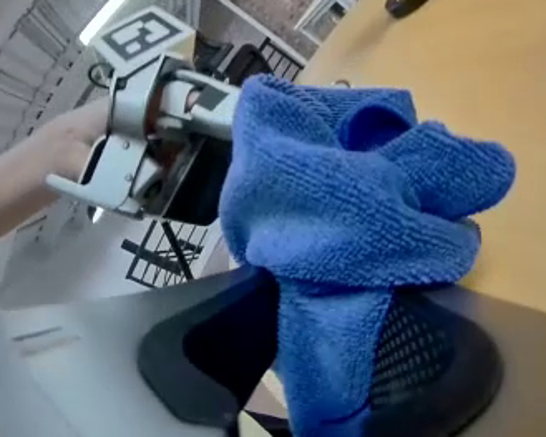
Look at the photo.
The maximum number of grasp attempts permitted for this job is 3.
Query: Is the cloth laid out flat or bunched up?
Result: The cloth is bunched up.
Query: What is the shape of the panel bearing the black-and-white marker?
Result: Roughly square
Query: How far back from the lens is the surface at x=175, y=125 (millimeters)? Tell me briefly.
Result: Relative to the camera, the surface at x=175, y=125 sits at a depth of 162 mm.
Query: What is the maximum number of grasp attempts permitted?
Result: 3 attempts
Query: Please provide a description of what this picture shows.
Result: A crumpled blue cloth is held by a gripper above a yellowish-brown surface, with another mechanical gripper bearing a black-and-white marker and a person's arm visible at the left.
